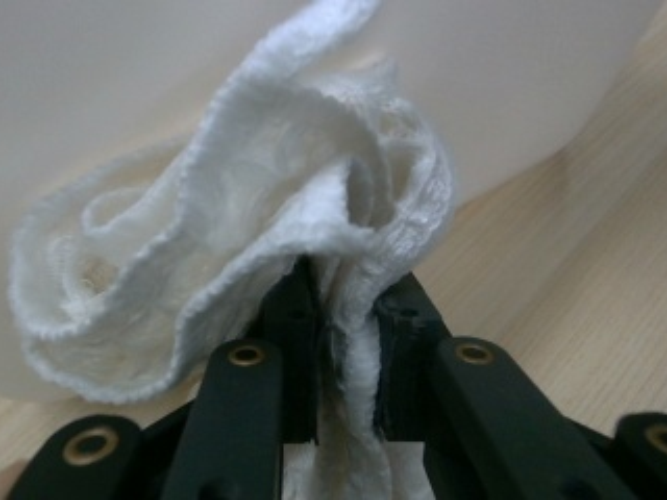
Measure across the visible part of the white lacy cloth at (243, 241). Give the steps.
Physical size ≈ 7.2 cm
Opposite edges: (23, 224), (420, 256)
Size in the image = √((420 - 23)² + (256 - 224)²) = 398 px
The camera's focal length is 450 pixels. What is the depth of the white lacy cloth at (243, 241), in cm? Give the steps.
Depth = focal length × physical size / size in the image = 450 × 7.2 / 398 = 8.1 cm
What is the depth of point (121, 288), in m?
0.083
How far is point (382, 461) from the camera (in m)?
0.085
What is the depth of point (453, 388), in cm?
6.4
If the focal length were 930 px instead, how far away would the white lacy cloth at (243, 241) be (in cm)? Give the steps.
Depth = focal length × physical size / size in the image = 930 × 7.2 / 398 = 16.8 cm
